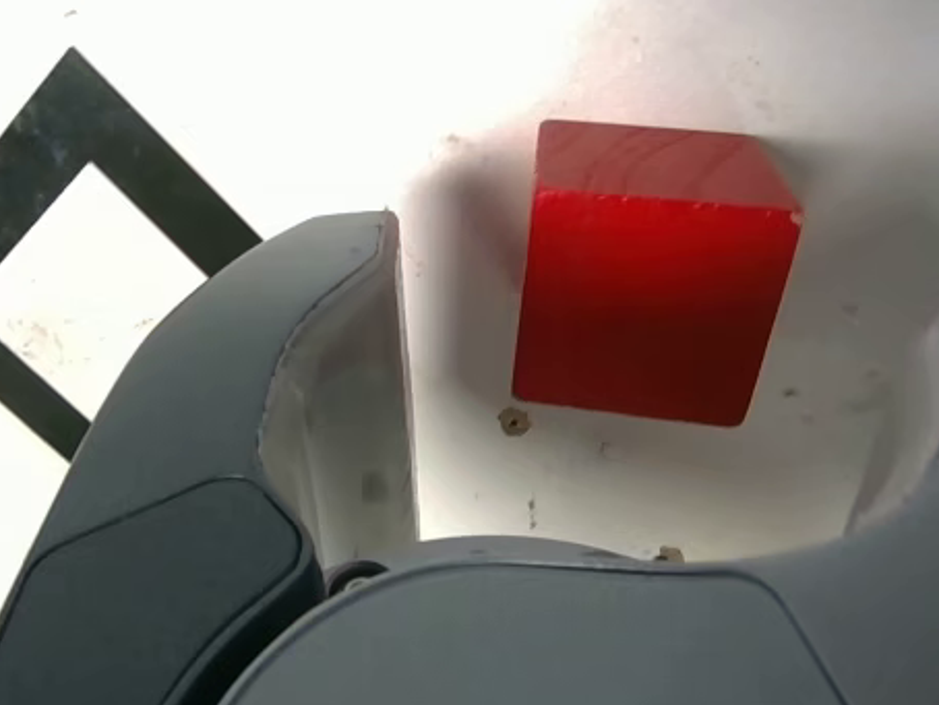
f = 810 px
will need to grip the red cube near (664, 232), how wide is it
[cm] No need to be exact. 4 centimeters
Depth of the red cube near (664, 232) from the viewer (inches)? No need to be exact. 5 inches
